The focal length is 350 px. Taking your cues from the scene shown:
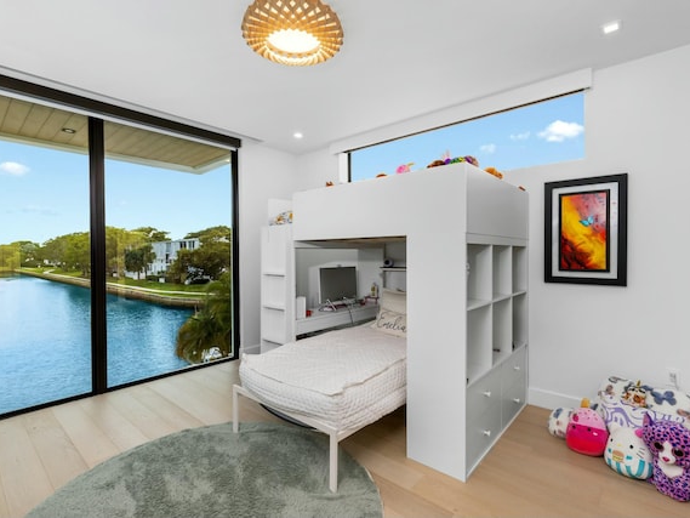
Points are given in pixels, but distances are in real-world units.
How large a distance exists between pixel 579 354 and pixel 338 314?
7.03 ft

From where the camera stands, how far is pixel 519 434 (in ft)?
8.30

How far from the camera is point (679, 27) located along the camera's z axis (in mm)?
2141

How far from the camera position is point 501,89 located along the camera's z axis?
292 centimetres

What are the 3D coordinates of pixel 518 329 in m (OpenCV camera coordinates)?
(1.49, 0.61, 3.05)

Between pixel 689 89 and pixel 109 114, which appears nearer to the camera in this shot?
pixel 689 89

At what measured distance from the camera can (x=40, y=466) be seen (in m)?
2.17

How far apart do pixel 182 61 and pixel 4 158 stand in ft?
5.57

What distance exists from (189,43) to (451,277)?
2.24 metres

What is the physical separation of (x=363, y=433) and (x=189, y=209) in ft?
9.59

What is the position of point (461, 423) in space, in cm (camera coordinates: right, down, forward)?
(67, 95, 203)

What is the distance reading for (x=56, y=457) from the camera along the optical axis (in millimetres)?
2257

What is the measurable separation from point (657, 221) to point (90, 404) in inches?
183

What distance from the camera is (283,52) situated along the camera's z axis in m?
2.00

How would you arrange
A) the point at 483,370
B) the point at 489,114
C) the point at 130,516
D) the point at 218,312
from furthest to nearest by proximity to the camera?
the point at 218,312 > the point at 489,114 > the point at 483,370 > the point at 130,516

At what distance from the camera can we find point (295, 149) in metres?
4.62

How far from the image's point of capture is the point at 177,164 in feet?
12.7

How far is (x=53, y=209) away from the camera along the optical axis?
3.06 m

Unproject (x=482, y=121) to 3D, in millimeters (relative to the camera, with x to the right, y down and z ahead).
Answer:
(1264, -1262, 3263)

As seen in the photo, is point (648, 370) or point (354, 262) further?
point (354, 262)

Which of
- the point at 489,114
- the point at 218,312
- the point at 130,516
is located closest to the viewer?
the point at 130,516

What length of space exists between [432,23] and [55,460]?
3.56 meters
